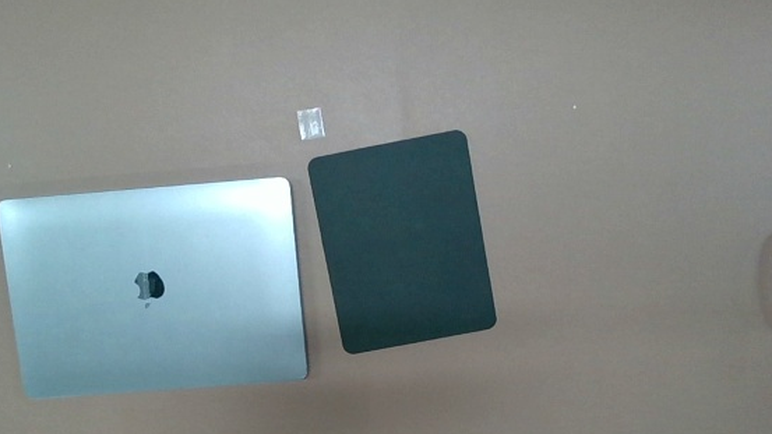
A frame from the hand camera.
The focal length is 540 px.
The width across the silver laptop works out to 0.209 m.
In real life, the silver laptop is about 0.303 m long.
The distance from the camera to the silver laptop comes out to 0.556 m.
